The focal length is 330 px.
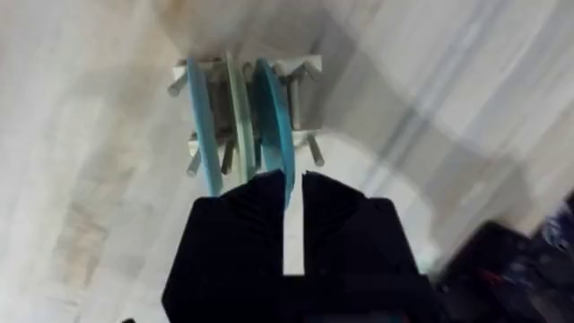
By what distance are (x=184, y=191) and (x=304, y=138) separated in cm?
13.6

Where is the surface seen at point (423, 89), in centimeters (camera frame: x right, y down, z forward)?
(12.7, -6.5, 31.3)

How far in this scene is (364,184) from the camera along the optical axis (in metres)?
0.351

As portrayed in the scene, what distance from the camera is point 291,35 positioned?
28.5cm

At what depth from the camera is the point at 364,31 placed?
0.946ft

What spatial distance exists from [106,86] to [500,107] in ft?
1.227

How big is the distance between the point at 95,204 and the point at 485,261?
1.461 ft

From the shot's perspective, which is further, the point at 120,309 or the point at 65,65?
the point at 120,309

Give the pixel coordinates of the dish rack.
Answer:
(244, 113)

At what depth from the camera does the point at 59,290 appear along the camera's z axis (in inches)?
14.81

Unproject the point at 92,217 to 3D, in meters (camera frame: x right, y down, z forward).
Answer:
(-0.207, 0.063, 0.342)

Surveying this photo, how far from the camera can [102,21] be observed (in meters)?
0.270

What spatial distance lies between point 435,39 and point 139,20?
257mm

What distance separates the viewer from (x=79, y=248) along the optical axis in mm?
356

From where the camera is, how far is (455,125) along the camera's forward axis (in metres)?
0.331

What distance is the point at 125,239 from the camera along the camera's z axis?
0.356m

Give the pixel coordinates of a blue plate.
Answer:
(273, 117)

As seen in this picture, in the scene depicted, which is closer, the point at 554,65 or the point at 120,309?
the point at 554,65

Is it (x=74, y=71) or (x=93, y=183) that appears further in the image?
(x=93, y=183)
